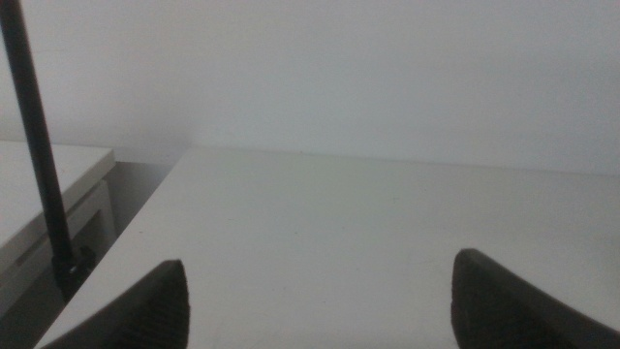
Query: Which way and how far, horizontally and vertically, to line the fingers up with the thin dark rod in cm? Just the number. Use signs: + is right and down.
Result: -25.2, -6.4
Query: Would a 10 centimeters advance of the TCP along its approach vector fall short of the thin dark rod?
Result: Yes.
